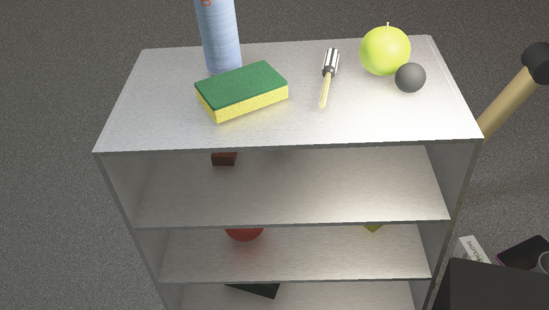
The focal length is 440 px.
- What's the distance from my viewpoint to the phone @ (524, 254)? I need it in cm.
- 106.7 cm.
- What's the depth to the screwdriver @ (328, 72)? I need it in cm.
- 60.7 cm.
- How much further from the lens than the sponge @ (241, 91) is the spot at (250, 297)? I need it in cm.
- 30.4 cm.
